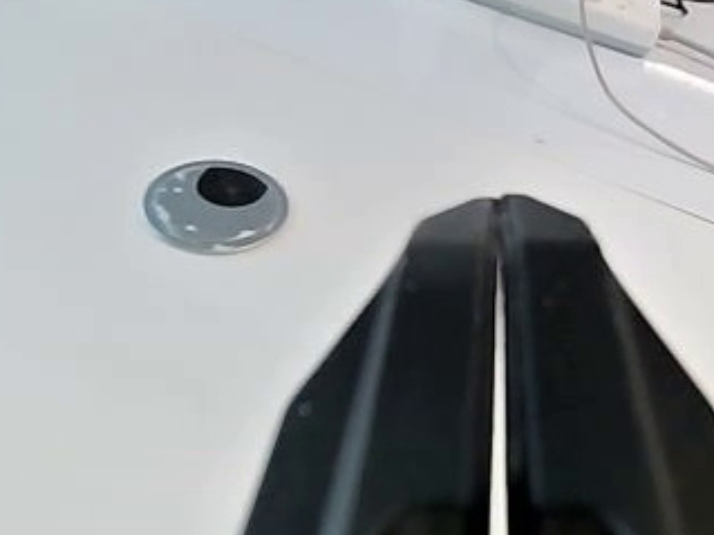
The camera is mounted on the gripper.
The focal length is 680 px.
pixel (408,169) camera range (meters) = 0.349
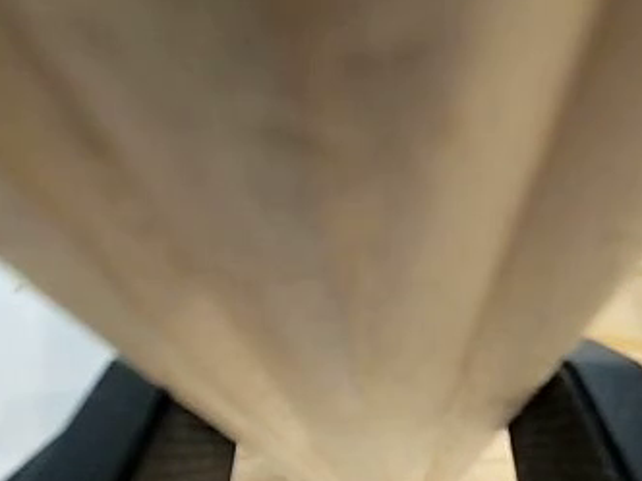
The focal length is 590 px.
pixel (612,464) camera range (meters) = 0.058
